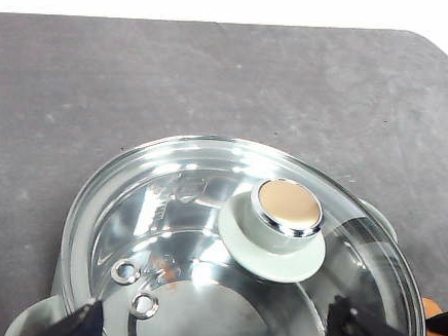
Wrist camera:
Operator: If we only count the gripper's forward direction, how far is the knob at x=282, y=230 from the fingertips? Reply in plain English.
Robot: Along where the gripper points, the separation between its tips and the knob at x=282, y=230 is 123 mm.
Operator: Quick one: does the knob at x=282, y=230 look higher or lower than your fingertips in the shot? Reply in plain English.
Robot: The knob at x=282, y=230 is higher in the shot.
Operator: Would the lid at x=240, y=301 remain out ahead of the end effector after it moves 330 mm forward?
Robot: no
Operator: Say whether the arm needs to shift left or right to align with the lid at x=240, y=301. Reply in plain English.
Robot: To center on the lid at x=240, y=301, the arm must translate right.
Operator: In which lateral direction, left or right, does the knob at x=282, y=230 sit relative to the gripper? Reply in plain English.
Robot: In the photo, the knob at x=282, y=230 is found to the right of the gripper.
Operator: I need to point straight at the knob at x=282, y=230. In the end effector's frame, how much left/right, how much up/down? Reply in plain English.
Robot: The alignment correction needed for the knob at x=282, y=230 in the gripper's own frame is 36 mm to the right and 24 mm down.
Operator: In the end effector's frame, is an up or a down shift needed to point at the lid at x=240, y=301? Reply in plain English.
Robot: In the gripper's own frame, the vertical direction toward the lid at x=240, y=301 is down.
